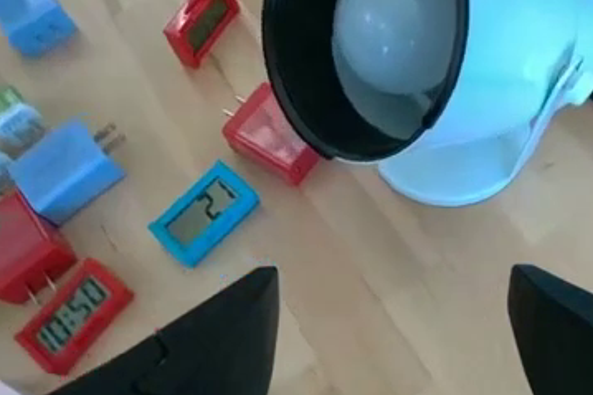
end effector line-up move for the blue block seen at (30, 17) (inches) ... left: 9.9, up: 1.7
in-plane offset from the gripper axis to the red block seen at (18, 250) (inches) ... left: 8.4, down: 3.5
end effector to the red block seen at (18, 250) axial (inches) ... 7.8
